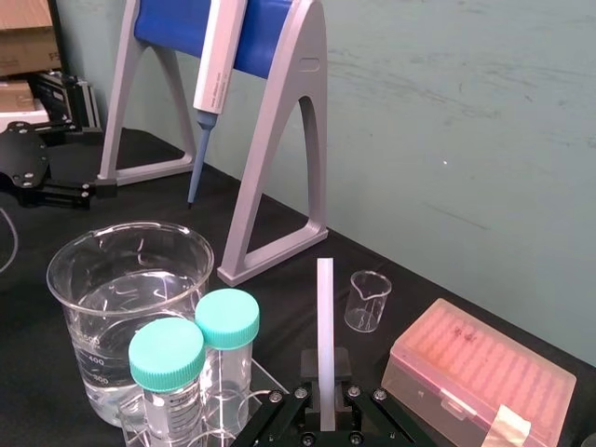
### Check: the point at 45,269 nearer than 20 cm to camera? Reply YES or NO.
NO.

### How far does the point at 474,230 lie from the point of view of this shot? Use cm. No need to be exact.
65 cm.

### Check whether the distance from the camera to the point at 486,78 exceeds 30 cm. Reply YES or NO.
YES.

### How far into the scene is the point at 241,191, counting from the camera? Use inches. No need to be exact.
14 in.

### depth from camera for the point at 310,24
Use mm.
312 mm.

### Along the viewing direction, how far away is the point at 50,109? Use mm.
1471 mm.

